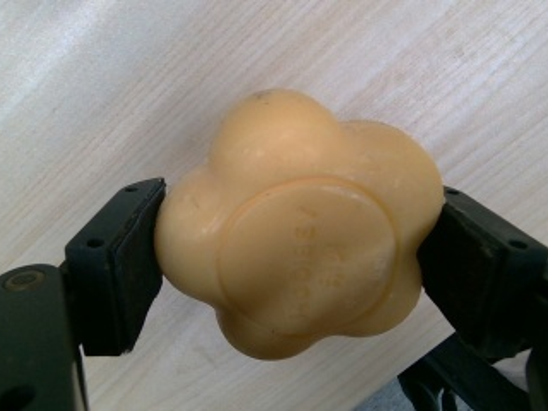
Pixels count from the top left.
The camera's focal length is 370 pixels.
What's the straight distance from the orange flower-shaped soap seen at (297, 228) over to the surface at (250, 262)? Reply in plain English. They're about 0.5 in apart.
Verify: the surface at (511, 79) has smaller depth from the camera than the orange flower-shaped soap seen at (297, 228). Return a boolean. false
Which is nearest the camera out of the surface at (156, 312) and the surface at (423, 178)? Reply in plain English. The nearer one is the surface at (423, 178).
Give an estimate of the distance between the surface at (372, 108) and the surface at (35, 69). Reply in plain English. About 4.7 in, straight-line.
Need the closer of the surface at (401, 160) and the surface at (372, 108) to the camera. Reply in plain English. The surface at (401, 160), it seems.
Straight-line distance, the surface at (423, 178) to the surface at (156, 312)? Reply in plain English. roughly 4.6 in
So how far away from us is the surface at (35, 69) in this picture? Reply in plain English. I'd estimate 4.9 in.
